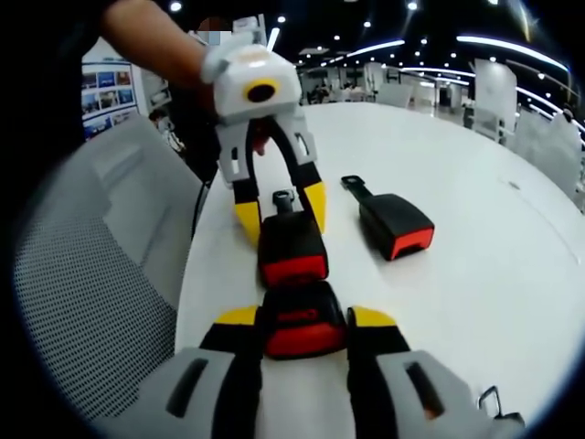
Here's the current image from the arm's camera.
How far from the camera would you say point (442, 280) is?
12.5 centimeters
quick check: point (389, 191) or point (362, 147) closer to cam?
Point (389, 191)
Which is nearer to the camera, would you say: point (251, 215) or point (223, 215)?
Point (251, 215)
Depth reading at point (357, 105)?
112.0 centimeters
